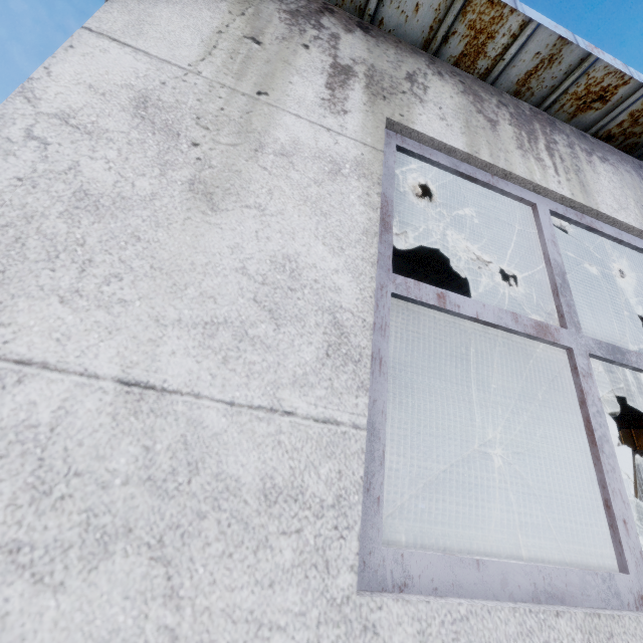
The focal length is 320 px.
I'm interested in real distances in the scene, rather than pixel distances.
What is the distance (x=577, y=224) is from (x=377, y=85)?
1.58 metres

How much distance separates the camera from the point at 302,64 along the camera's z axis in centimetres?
174

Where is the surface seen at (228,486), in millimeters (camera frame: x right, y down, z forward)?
(-241, 428, 833)

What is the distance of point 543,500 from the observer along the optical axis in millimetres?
15062

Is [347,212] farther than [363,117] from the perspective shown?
No

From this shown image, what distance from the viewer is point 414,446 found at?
18375 mm

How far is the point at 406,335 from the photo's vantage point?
7.34m

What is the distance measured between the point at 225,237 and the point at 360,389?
705mm

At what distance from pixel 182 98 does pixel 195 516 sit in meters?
1.55

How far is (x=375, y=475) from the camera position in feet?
3.36

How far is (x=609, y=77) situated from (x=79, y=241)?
339cm

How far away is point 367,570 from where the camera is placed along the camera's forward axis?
909mm

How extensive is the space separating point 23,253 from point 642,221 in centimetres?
346

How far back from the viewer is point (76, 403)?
0.80 meters

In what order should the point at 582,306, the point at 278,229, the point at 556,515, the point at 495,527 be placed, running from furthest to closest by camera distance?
1. the point at 495,527
2. the point at 556,515
3. the point at 582,306
4. the point at 278,229

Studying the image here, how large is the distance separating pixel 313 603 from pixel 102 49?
2.08m

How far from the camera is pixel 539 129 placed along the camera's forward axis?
2379mm

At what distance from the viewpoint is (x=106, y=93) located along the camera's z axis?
1.24 m

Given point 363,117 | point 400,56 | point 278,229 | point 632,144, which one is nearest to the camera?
point 278,229

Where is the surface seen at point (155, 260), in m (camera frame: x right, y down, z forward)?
(-0.53, -0.19, 1.02)

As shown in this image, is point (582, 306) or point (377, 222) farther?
point (582, 306)

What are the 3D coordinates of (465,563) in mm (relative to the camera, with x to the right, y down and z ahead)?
(449, 753, 1002)

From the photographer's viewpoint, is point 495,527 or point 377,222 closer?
point 377,222
